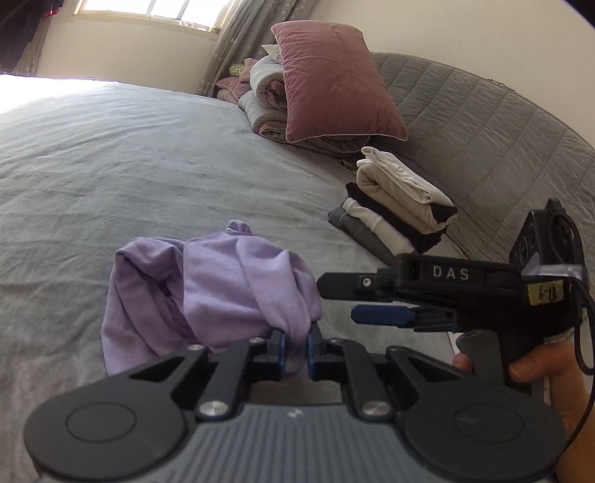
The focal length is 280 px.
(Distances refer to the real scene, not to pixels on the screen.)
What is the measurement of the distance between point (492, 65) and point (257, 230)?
4.105 ft

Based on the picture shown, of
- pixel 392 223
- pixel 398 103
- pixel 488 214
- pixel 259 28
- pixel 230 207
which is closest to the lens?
pixel 230 207

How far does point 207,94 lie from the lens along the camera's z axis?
6.262ft

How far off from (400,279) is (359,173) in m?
0.41

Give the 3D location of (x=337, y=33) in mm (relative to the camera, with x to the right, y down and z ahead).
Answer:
(165, -887, 802)

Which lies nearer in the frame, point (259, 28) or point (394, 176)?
point (394, 176)

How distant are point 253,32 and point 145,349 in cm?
252.9

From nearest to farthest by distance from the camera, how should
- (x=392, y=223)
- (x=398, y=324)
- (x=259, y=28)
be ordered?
(x=398, y=324)
(x=392, y=223)
(x=259, y=28)

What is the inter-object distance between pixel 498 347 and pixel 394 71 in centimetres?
144.5

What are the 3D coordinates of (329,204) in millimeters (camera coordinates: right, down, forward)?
(75, -127, 609)

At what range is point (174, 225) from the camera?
0.33 metres

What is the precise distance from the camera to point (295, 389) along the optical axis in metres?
0.22

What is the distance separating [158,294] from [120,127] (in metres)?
0.57

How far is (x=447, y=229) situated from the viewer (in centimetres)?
81.4

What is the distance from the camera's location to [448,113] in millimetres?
868

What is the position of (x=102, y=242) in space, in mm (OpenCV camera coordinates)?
(-209, -22, 249)

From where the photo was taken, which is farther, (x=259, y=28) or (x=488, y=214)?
(x=259, y=28)

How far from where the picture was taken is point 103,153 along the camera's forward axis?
15.56 inches

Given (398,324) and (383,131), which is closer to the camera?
(398,324)

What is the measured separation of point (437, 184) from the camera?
85.3 centimetres

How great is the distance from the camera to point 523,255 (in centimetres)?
15.6

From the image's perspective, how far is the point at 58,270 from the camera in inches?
7.63

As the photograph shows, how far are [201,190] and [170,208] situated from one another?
9.0cm
